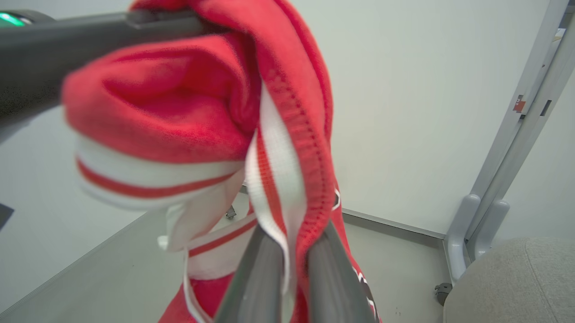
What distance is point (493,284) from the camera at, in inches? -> Looks like 12.4 in.
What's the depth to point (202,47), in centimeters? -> 6.0 cm, roughly.
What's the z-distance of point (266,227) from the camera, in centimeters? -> Around 7.2 cm.
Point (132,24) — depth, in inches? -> Estimated at 2.4 in.
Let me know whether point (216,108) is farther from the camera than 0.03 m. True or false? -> true
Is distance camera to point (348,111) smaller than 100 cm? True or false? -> true
